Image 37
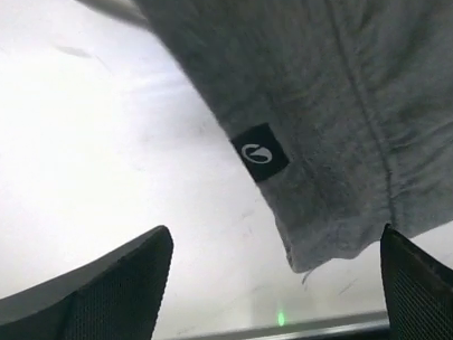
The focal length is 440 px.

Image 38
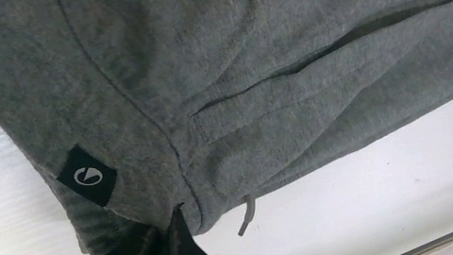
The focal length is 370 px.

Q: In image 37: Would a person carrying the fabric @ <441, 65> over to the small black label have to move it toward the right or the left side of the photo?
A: left
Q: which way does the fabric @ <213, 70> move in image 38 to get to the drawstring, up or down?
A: down
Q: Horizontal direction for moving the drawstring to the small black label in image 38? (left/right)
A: left
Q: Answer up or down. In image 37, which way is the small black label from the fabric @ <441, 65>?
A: down
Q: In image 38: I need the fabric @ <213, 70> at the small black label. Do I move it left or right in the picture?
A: left
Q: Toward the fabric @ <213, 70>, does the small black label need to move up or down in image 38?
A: up
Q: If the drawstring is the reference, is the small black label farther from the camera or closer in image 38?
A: closer
